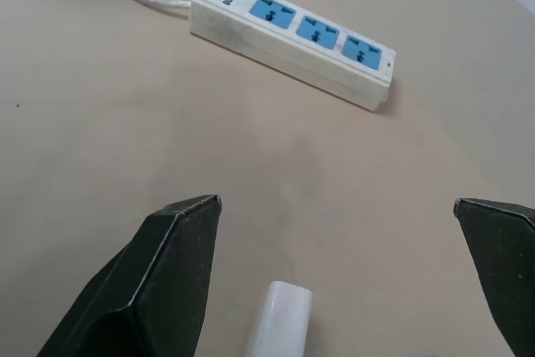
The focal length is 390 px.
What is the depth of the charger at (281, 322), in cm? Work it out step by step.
Physical span ≈ 2.2 cm
Edge pixels: (256, 319), (308, 327)
Span in the image = √((308 - 256)² + (327 - 319)²) = 53 px
Depth = focal length · physical span / span in the image = 390 · 2.2 / 53 = 16.2 cm
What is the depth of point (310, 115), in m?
0.288
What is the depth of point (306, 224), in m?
0.227
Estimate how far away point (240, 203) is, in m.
0.219
